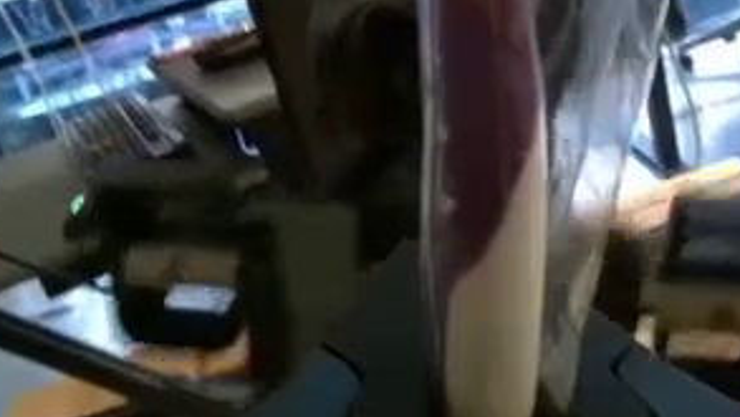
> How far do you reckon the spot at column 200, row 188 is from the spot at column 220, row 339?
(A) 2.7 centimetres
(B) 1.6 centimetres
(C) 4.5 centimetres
C
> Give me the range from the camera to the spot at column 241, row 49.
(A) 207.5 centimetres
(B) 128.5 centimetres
B
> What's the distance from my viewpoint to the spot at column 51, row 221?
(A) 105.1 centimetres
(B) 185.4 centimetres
A
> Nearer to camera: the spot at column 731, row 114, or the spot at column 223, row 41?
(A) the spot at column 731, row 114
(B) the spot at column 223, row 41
B
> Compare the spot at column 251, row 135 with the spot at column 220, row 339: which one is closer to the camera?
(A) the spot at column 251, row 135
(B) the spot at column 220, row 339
B
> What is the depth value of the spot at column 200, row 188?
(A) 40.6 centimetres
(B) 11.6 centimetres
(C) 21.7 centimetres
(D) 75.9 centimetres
C
